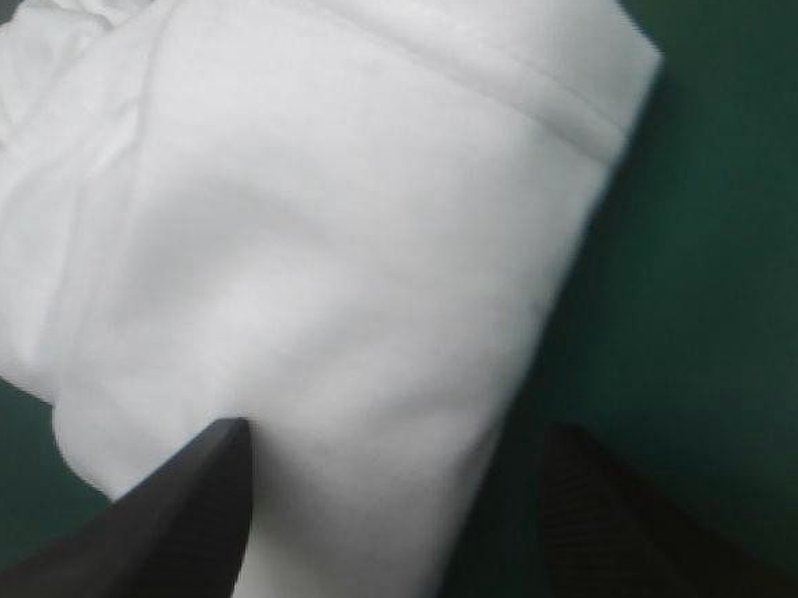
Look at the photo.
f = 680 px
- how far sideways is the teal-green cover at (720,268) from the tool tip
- right 5.0 cm
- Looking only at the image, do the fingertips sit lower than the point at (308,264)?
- yes
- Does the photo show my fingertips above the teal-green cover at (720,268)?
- no
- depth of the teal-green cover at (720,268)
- 10.5 cm
